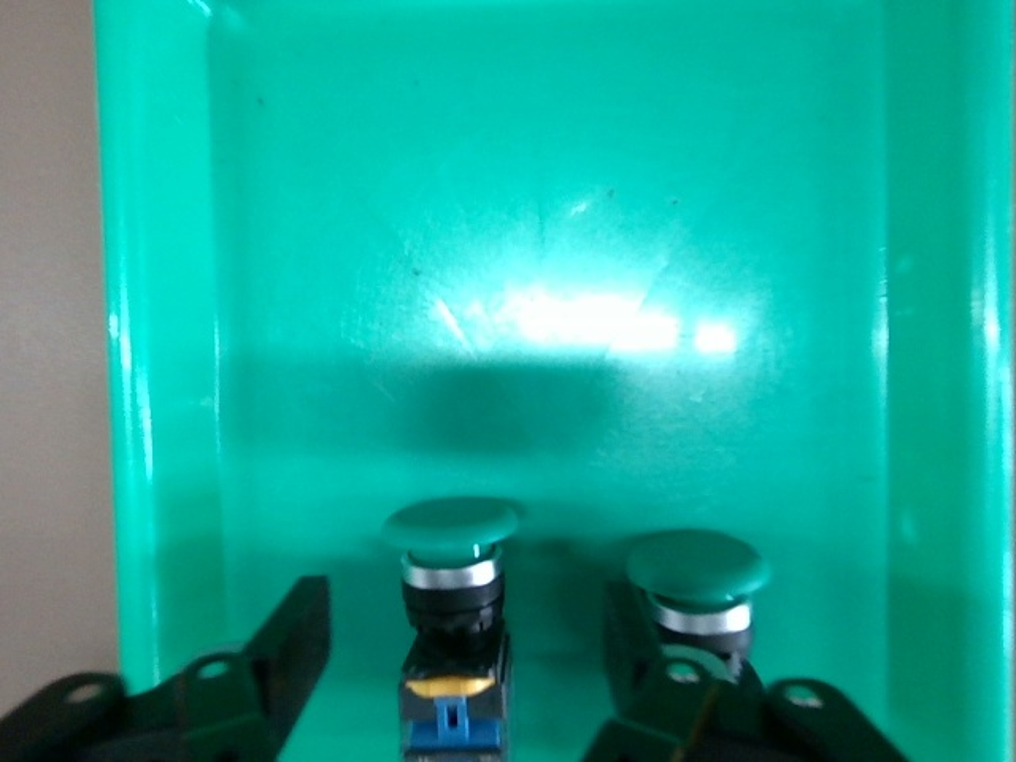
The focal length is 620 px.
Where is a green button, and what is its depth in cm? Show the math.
Pixel: (704, 570)
Opposite edges: (627, 570), (769, 570)
Size in pixels = 769 - 627 = 142 px
Real size: about 4.0 cm
Depth = focal length * real size / size in pixels = 620 * 4.0 / 142 = 17.5 cm
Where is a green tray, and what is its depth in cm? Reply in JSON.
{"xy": [629, 269], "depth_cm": 19.0}
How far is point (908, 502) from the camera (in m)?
0.18
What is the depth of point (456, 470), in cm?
19.6
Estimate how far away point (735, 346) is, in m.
0.19
